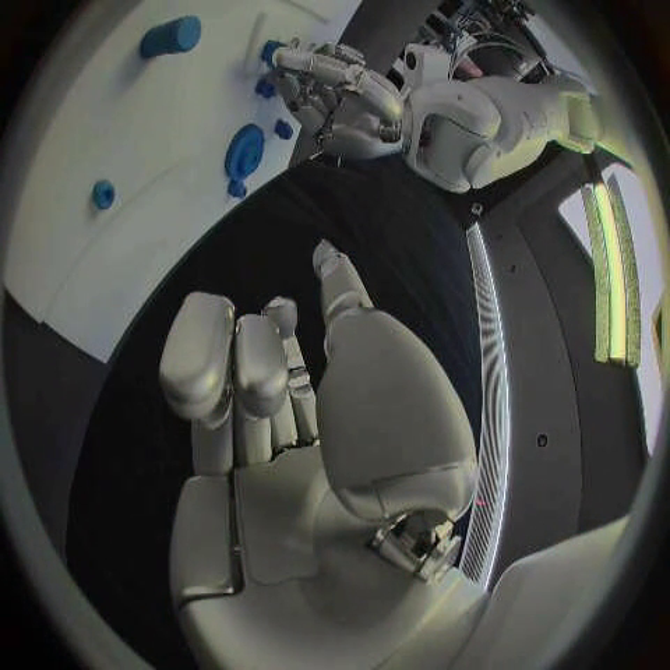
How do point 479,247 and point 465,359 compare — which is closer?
point 465,359

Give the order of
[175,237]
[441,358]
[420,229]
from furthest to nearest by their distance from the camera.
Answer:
[420,229] → [441,358] → [175,237]

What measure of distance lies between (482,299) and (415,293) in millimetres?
1195

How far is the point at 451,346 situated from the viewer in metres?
1.071

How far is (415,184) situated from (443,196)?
84.4 centimetres

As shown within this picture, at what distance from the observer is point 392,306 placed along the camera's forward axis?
0.871 meters

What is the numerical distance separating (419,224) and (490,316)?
3.251ft

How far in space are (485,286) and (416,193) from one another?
105.8cm

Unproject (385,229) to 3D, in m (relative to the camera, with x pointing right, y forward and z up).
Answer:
(0.328, 1.017, 0.500)

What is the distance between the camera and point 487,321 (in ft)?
4.559

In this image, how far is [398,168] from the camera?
147.3 centimetres

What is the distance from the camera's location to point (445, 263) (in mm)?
1350

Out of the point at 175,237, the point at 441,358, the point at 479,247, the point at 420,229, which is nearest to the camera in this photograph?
the point at 175,237

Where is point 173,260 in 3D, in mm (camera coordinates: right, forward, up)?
(-188, 171, 72)

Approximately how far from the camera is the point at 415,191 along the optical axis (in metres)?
1.478

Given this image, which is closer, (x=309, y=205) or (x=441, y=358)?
(x=309, y=205)

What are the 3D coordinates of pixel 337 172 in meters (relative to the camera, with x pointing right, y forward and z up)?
(0.039, 0.956, 0.774)

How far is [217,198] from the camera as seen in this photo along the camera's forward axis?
0.189 meters

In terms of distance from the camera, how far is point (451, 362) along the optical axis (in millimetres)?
1032

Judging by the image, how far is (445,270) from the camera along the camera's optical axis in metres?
1.313

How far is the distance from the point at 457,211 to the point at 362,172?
1.851m

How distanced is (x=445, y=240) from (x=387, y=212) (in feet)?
2.800
